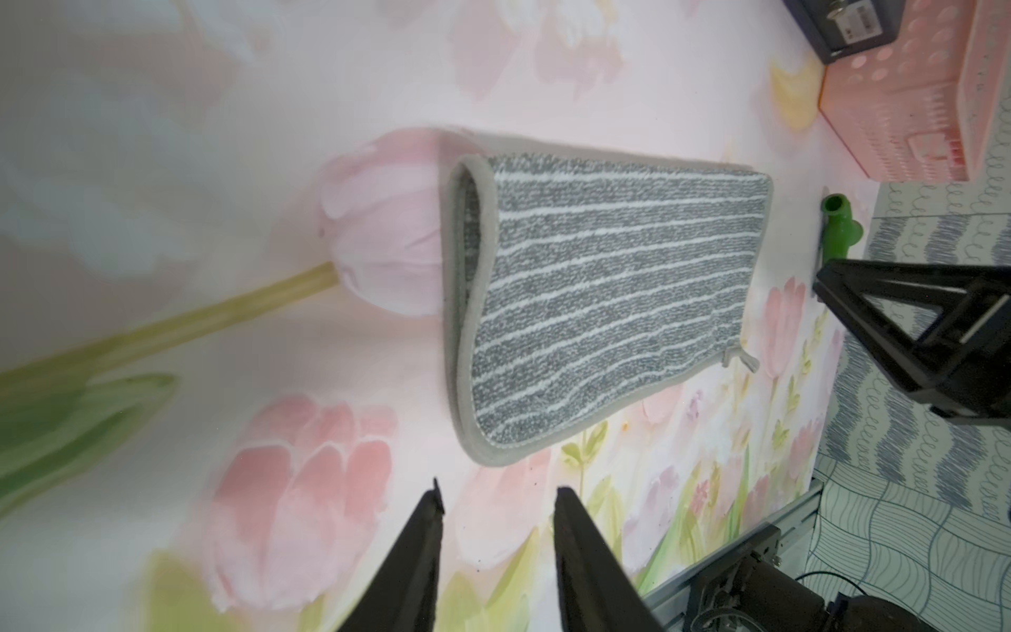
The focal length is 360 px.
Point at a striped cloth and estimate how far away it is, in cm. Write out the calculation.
Location: (598, 259)
Edges: (588, 425), (610, 162)
Span in the image = sqrt((610 - 588)^2 + (425 - 162)^2) = 264 px
Actual span ≈ 12.9 cm
Distance = focal length * actual span / span in the image = 360 * 12.9 / 264 = 17.6 cm
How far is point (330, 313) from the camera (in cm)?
11.9
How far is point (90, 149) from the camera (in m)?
0.084
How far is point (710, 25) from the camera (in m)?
0.212
